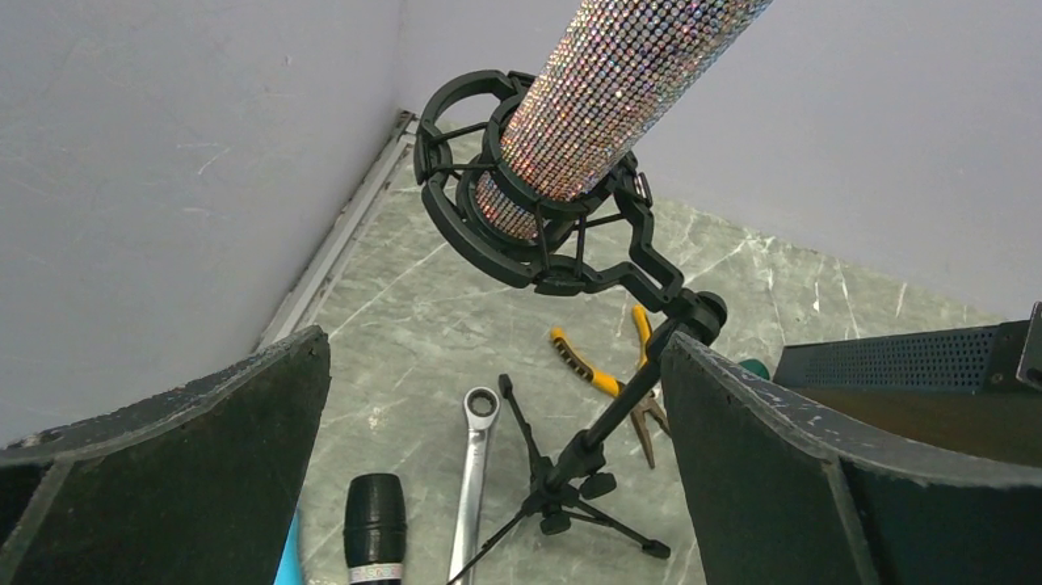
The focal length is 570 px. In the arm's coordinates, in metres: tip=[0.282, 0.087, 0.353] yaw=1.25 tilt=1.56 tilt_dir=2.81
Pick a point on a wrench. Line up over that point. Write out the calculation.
Wrench: at (483, 402)
Spot straight below the gripper: (414, 582)
Error right in the image ≈ 0.043 m
Error up in the image ≈ 0.145 m
Image right, in the arm's axes = (cos(yaw), sin(yaw)) = (cos(1.25), sin(1.25)) = (0.315, 0.949)
Image up, in the arm's axes = (-sin(yaw), cos(yaw)) = (-0.949, 0.315)
Move = error right × image right + error up × image up = 0.043 × (0.315, 0.949) + 0.145 × (-0.949, 0.315) = (-0.124, 0.086) m
Goal = tip + move = (0.282, 0.087) + (-0.124, 0.086) = (0.158, 0.173) m
Distance to move = √((-0.124)² + 0.086²) = 0.151 m
Lined up already (within 0.02 m)? 0.151 ≥ 0.02, so no
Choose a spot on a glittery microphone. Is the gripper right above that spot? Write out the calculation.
Glittery microphone: at (668, 7)
Spot straight below the gripper: (414, 582)
Error right in the image ≈ 0.028 m
Error up in the image ≈ 0.052 m
Image right, in the arm's axes = (cos(yaw), sin(yaw)) = (cos(1.25), sin(1.25)) = (0.315, 0.949)
Image up, in the arm's axes = (-sin(yaw), cos(yaw)) = (-0.949, 0.315)
Move = error right × image right + error up × image up = 0.028 × (0.315, 0.949) + 0.052 × (-0.949, 0.315) = (-0.041, 0.043) m
Goal = tip + move = (0.282, 0.087) + (-0.041, 0.043) = (0.241, 0.130) m
Distance to move = √((-0.041)² + 0.043²) = 0.059 m
Lined up (within 0.02 m)? 0.059 ≥ 0.02, so no
